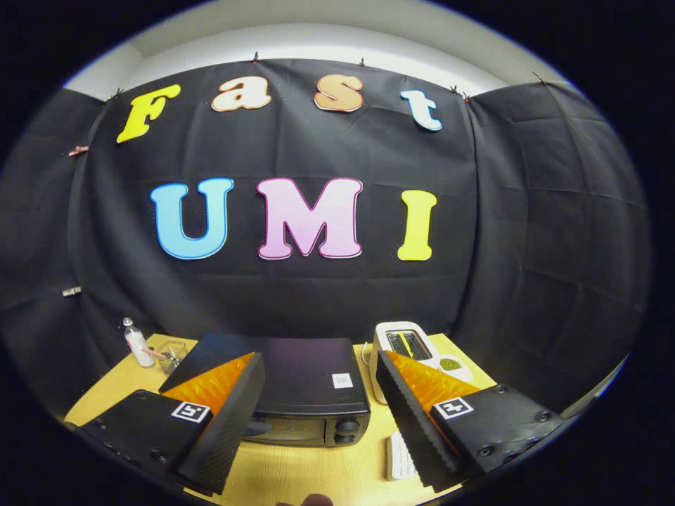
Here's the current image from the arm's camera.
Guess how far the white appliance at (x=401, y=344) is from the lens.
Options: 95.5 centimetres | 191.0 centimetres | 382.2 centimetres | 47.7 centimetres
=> 47.7 centimetres
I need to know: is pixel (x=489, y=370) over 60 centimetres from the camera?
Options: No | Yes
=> Yes
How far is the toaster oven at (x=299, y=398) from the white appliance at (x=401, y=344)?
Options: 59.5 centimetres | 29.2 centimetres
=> 29.2 centimetres
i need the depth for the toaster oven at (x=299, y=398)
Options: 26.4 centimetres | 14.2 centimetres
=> 26.4 centimetres
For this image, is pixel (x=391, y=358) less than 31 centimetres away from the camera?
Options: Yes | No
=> Yes
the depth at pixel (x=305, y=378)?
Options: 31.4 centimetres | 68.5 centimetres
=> 31.4 centimetres
